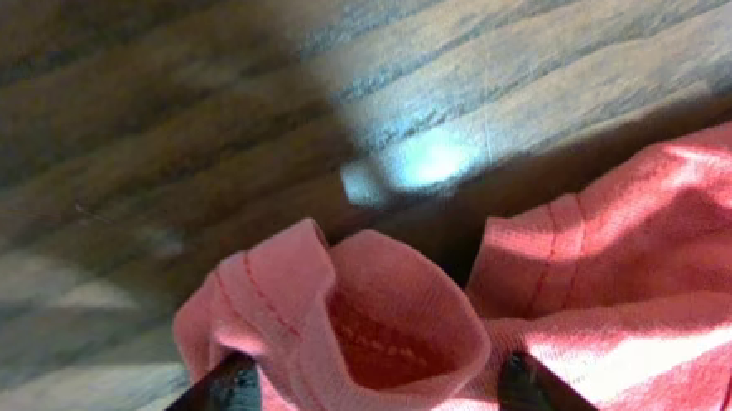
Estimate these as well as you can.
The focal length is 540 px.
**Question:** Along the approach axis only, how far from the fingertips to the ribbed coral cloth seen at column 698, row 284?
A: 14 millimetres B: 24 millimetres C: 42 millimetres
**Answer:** B

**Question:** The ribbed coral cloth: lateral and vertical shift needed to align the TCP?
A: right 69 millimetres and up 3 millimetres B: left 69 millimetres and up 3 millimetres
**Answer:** A

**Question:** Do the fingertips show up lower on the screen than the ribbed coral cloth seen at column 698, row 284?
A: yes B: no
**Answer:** A

